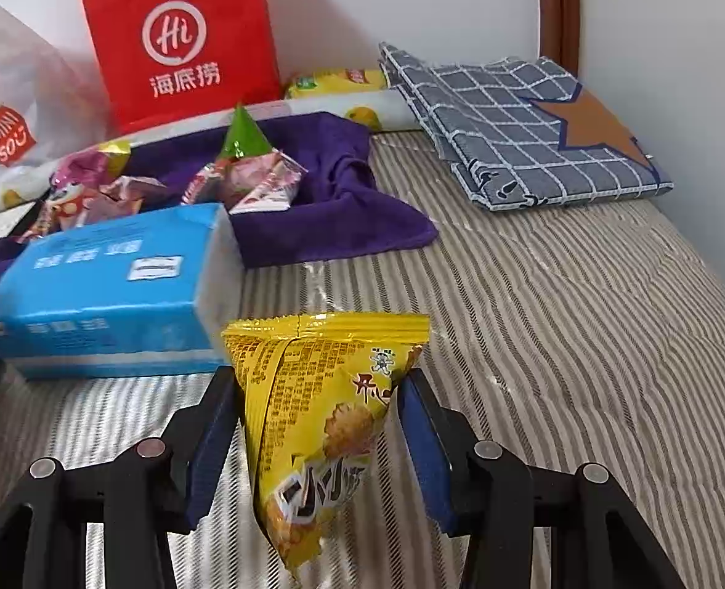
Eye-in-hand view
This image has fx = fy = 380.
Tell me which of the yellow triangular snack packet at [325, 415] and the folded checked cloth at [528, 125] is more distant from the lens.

The folded checked cloth, by depth.

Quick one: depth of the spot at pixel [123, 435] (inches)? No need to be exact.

Roughly 6 in from the viewpoint.

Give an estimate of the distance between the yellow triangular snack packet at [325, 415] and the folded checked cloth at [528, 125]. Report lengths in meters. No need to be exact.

That's roughly 0.38 m.

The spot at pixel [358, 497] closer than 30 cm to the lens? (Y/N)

Y

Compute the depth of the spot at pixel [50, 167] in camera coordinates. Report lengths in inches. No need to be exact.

The camera is 14 in from the spot at pixel [50, 167].

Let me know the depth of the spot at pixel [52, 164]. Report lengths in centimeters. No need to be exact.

Roughly 35 cm.

